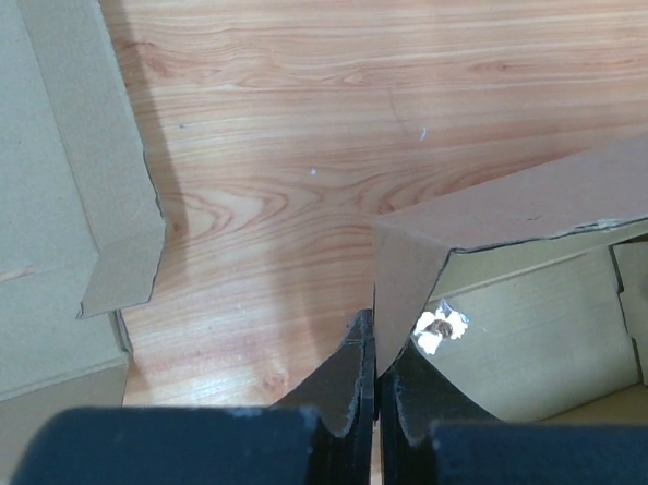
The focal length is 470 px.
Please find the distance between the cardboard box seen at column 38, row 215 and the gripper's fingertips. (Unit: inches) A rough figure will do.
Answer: roughly 7 in
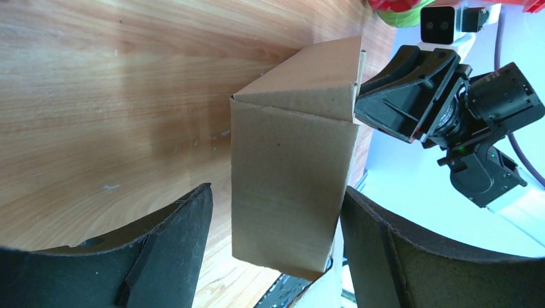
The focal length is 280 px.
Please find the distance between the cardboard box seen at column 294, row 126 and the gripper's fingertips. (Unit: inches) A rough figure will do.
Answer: roughly 2 in
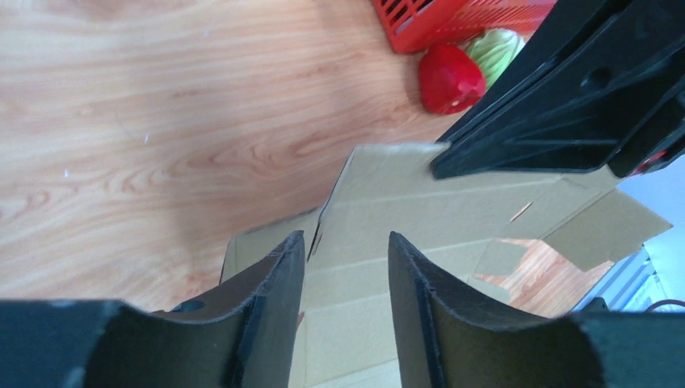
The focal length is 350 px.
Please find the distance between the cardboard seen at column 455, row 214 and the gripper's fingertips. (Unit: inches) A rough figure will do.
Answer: roughly 4 in
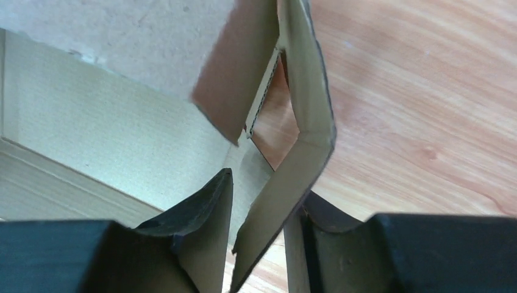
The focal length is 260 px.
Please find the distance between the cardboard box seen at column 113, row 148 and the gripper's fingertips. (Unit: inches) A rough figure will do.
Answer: roughly 4 in
